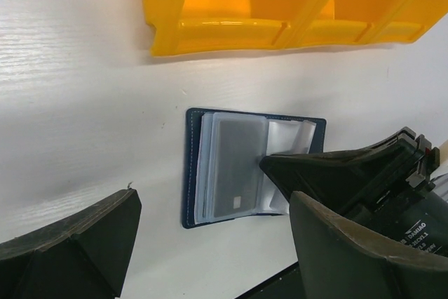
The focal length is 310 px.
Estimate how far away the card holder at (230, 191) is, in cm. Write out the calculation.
Real span ≈ 9.9 cm
Edge pixels: (251, 215), (256, 113)
Span in pixels = √((256 − 251)² + (215 − 113)²) = 102 px
Depth = focal length × real span ÷ span in pixels = 310 × 9.9 ÷ 102 = 30.1 cm
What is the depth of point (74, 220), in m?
0.099
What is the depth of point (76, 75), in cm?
19.7
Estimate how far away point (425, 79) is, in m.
0.490
